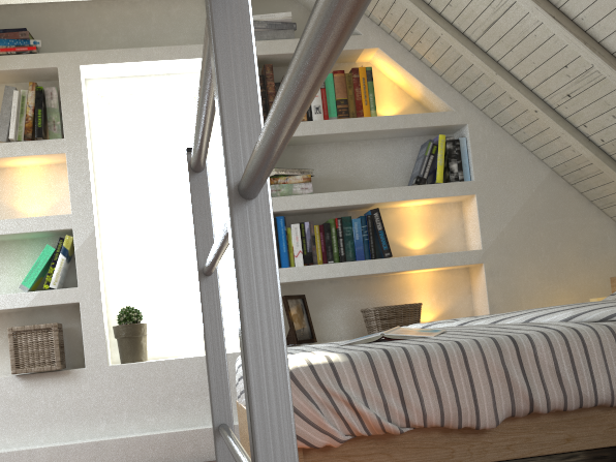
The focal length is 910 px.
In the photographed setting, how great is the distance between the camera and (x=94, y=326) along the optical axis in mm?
3902

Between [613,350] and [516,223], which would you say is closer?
[613,350]

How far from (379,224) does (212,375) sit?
2.82m

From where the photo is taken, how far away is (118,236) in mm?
4252

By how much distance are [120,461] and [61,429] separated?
0.29m

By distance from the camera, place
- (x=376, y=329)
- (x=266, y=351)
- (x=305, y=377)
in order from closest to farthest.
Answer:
(x=266, y=351) < (x=305, y=377) < (x=376, y=329)

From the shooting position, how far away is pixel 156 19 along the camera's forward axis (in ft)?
14.2

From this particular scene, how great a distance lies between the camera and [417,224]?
4.38m

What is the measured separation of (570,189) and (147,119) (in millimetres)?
2039

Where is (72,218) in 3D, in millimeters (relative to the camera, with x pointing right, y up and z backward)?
(-1021, 52, -3948)

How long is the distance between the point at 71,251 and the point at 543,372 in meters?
2.46

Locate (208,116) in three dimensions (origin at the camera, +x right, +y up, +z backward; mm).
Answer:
(-120, 137, -1101)

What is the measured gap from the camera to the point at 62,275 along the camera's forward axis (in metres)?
3.98

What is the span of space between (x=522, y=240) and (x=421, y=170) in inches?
22.6

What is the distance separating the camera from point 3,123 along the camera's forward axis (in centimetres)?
397

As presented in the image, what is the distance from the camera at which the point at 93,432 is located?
3849 millimetres

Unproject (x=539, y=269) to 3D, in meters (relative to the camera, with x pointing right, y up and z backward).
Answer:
(1.07, -0.18, -4.23)

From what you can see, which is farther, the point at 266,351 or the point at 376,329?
the point at 376,329

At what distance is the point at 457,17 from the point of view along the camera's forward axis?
3.73 m

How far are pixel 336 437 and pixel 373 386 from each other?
0.15m

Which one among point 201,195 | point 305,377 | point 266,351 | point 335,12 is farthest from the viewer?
point 305,377

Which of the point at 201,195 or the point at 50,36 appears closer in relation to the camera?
the point at 201,195

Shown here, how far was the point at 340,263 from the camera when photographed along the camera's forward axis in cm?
410
